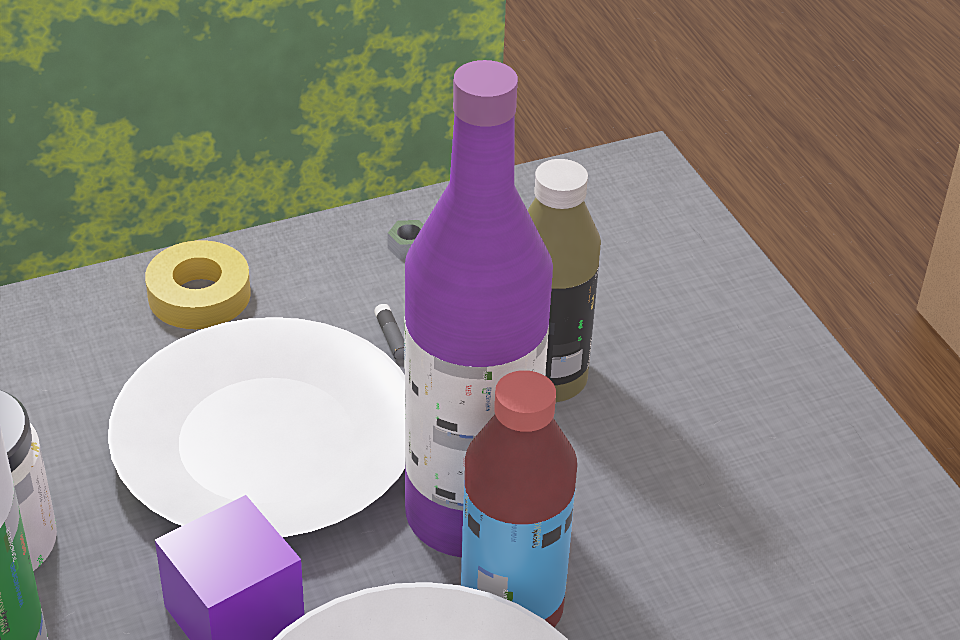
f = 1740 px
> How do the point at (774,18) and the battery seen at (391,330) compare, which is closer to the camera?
The battery seen at (391,330).
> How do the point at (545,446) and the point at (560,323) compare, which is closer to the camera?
The point at (545,446).
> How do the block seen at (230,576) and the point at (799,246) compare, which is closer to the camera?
The block seen at (230,576).
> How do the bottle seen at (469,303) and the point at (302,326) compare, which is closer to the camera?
The bottle seen at (469,303).
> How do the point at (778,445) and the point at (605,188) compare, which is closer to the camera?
The point at (778,445).
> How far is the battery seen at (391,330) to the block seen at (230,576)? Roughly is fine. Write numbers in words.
Twenty-six centimetres.
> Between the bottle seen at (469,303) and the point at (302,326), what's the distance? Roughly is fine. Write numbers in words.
Twenty-six centimetres.
